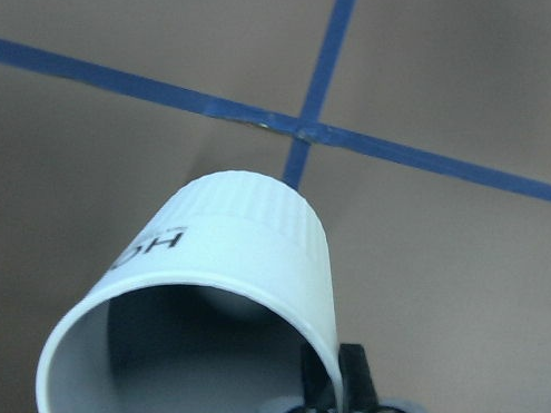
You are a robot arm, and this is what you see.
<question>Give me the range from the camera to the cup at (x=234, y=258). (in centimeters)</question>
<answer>about 14.0 centimeters</answer>
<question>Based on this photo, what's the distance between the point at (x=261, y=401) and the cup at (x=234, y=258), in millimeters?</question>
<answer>about 86 millimeters</answer>
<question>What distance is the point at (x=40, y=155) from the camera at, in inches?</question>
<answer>about 9.0 inches</answer>
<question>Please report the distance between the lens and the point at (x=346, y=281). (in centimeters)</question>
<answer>about 27.4 centimeters</answer>
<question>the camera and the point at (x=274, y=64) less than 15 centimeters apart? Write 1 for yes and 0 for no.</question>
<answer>0</answer>
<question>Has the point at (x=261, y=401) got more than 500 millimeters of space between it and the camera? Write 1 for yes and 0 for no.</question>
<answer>0</answer>
